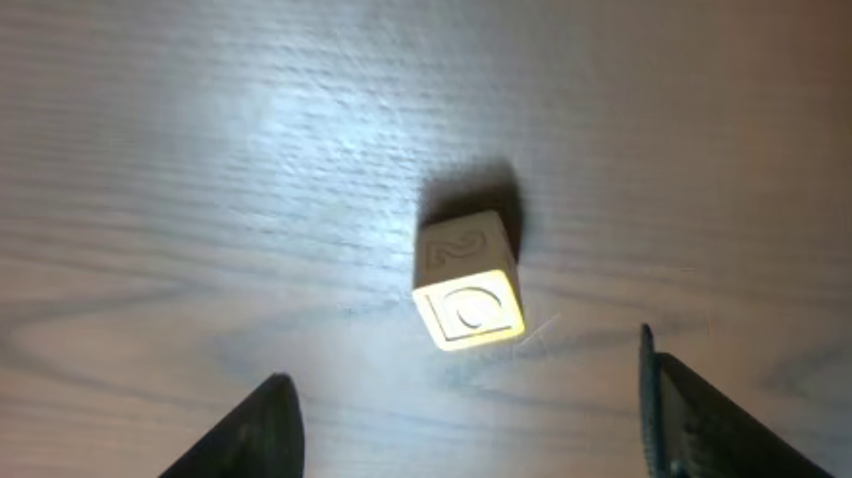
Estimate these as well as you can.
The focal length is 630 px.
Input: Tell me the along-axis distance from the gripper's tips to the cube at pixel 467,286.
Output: 9.0 centimeters
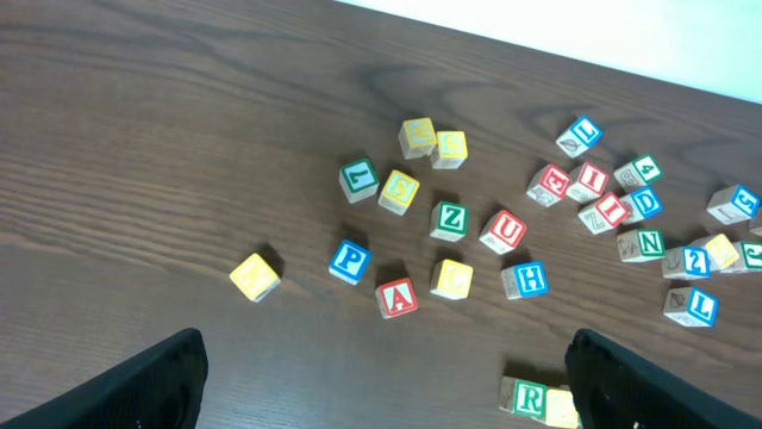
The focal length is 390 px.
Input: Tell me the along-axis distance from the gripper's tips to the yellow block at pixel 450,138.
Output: 32.6 centimeters
